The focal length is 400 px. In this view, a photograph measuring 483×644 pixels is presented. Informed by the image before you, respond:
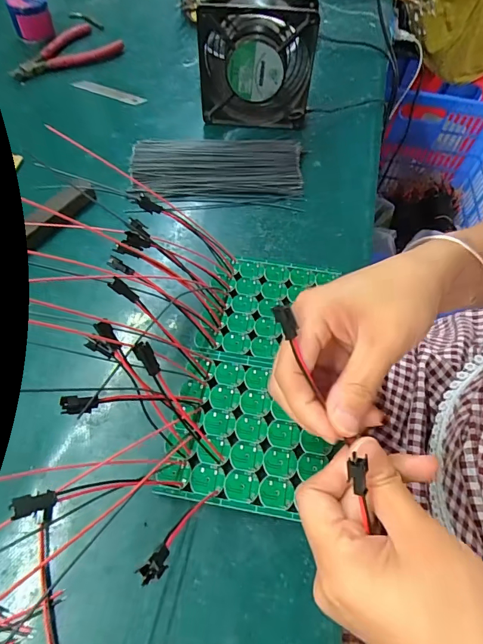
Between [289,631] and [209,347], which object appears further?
[209,347]

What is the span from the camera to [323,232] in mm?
386

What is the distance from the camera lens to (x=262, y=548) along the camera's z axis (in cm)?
24.1

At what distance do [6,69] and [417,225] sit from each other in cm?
102.8

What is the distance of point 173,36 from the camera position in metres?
0.564

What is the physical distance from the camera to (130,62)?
525mm

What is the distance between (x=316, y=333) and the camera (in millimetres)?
211

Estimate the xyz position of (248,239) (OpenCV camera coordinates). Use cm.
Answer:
(0.7, -7.9, 37.9)

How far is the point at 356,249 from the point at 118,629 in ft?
1.087

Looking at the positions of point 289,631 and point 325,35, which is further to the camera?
point 325,35

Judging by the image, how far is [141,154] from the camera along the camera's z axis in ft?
1.371

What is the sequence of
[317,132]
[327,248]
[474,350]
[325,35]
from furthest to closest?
[325,35], [317,132], [474,350], [327,248]

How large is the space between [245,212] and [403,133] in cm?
99.4

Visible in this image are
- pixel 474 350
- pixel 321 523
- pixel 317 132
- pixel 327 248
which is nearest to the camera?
pixel 321 523

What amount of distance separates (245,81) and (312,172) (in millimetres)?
123

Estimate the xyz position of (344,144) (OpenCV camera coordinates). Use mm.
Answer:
(123, -212, 470)

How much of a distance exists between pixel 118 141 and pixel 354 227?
28.0 cm

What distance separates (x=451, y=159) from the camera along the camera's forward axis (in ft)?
4.021

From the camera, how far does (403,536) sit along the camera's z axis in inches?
7.04

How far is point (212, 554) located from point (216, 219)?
11.09 inches

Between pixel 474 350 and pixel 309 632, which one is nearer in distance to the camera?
pixel 309 632

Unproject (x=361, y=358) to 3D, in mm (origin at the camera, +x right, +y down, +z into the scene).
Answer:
(63, 19, 210)

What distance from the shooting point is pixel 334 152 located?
460 mm
